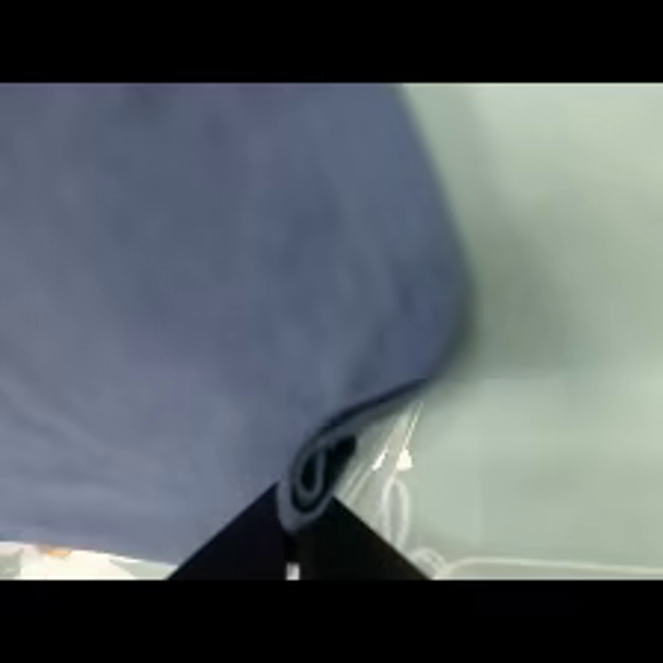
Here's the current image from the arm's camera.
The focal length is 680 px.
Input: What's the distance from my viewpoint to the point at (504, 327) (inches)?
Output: 6.7
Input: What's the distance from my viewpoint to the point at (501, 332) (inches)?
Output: 6.8
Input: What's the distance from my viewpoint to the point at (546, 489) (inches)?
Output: 7.3
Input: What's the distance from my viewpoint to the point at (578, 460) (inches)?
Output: 7.0
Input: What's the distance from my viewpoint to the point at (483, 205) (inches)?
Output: 6.2
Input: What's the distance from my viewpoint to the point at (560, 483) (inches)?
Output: 7.2
